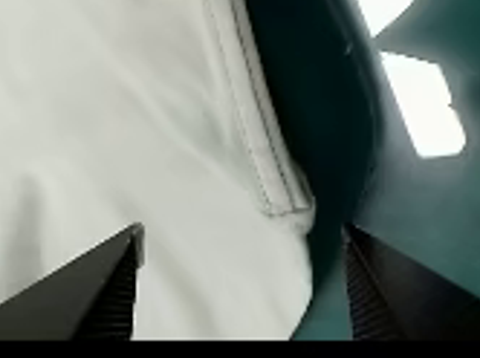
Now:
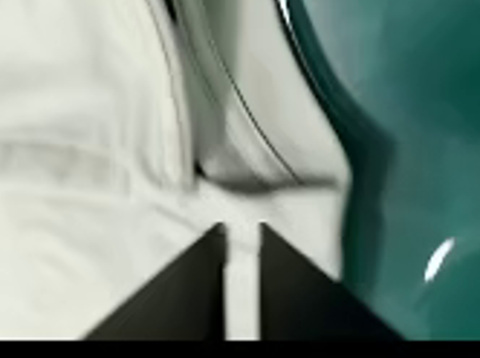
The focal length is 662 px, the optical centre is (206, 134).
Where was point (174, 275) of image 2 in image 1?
on the gripper
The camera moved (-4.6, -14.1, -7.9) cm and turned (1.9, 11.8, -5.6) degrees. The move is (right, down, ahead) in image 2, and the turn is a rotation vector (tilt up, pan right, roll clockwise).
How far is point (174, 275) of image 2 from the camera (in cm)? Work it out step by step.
Match in image 1: it moves with the camera, so can't triangulate
Depth ≈ 13.3 cm
